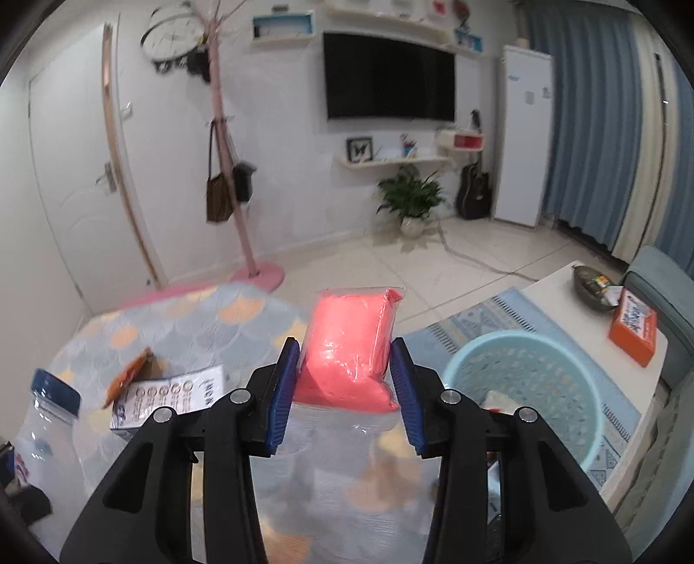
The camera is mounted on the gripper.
Estimate depth: the point at (423, 84). Round it. Reply in plain English. The camera is separated from the point at (423, 84) by 146 cm.
Measured from the camera, is the point at (194, 165) farther than the point at (318, 249)? Yes or no? No
i need the depth for the point at (350, 435)
Round it. Reply in plain English. The estimated depth of the point at (350, 435) from the camera is 19 cm.
Which one is more in the foreground, the point at (459, 138) or the point at (370, 313)? Reply in plain English. Looking at the point at (459, 138) and the point at (370, 313), the camera sits closer to the point at (370, 313).
Find the distance between the point at (312, 58) and the camera. Round it. Reply in plain English. Looking through the camera, the point at (312, 58) is about 119 cm away.
